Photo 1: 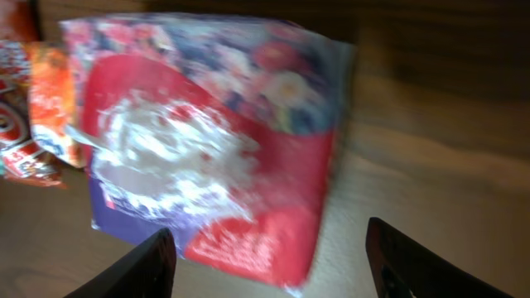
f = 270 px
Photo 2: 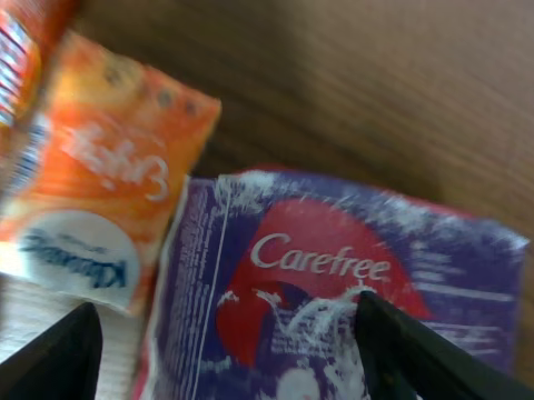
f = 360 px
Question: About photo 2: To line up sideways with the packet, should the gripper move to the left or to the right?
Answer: left

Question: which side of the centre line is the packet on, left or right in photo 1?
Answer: left

